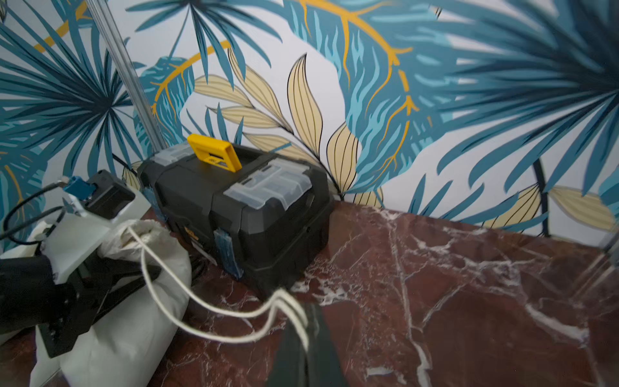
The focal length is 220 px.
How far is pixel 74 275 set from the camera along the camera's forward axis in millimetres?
197

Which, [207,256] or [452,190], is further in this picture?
[452,190]

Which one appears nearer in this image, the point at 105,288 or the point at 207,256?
the point at 105,288

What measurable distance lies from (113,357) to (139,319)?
0.121 feet

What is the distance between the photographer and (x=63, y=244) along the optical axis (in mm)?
206

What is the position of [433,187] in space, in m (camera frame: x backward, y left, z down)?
(-0.512, -0.305, -0.005)

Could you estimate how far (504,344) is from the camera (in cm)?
30.8

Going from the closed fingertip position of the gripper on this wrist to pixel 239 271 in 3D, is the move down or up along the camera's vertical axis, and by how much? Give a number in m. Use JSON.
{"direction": "down", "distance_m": 0.069}

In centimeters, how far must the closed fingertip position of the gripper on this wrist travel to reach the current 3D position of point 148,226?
24.9

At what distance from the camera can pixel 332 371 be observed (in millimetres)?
61

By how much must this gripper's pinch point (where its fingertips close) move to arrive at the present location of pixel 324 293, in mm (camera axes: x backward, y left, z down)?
(-296, -36, 123)

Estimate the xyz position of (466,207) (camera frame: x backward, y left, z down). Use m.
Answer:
(-0.505, -0.376, 0.037)

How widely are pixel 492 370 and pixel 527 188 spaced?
343 mm

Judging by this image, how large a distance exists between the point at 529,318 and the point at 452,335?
12.6 cm

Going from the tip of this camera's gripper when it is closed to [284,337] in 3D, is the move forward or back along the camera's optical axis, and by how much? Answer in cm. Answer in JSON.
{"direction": "back", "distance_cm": 2.3}

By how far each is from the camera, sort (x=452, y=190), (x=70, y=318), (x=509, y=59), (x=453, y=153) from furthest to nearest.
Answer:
(x=452, y=190) → (x=453, y=153) → (x=509, y=59) → (x=70, y=318)

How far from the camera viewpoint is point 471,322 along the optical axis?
0.334 meters

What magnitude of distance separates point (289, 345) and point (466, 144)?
1.719 feet

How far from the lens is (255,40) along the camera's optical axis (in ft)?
1.647

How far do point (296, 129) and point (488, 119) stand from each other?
40.7cm

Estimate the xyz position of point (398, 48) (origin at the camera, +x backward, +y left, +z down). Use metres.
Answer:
(-0.414, -0.179, -0.252)

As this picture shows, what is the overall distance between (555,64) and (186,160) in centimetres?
67.5

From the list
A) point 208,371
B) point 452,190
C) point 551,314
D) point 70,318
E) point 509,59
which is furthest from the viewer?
point 452,190

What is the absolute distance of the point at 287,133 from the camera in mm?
588

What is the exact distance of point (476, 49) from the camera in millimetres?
375

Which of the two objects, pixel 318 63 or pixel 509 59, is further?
pixel 318 63

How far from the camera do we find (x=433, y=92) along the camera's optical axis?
0.427 meters
